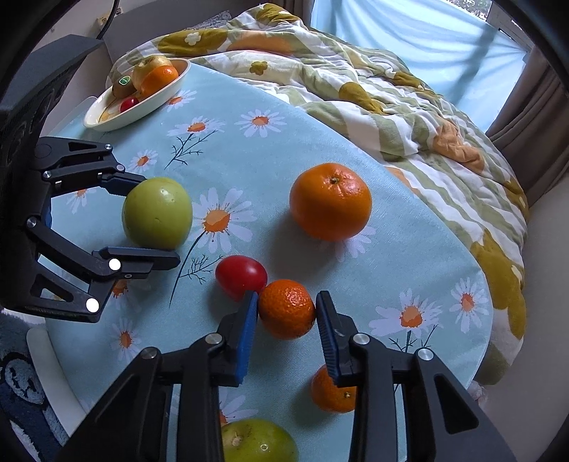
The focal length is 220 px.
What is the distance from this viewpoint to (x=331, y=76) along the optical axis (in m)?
0.522

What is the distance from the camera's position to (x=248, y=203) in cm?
17.7

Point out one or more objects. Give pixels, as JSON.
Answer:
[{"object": "bowl", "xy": [107, 121]}]

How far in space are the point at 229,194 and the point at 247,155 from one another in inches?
1.86

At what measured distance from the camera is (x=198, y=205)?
0.174 metres

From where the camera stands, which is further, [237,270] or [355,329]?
[237,270]

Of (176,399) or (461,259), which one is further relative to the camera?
(461,259)

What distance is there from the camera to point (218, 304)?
14.5 centimetres

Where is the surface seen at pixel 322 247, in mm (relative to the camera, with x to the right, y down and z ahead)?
(29, 3, 165)

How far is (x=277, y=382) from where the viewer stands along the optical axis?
0.416ft

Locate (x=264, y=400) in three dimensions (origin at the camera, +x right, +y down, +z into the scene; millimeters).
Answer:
(-14, 108, 121)

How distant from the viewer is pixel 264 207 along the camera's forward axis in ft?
0.576

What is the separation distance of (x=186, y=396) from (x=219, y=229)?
133 mm

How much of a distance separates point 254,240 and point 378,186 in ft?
0.414

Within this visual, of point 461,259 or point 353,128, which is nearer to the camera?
point 461,259

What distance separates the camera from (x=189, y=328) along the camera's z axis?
0.137 metres

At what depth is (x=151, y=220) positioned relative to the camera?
0.378 ft
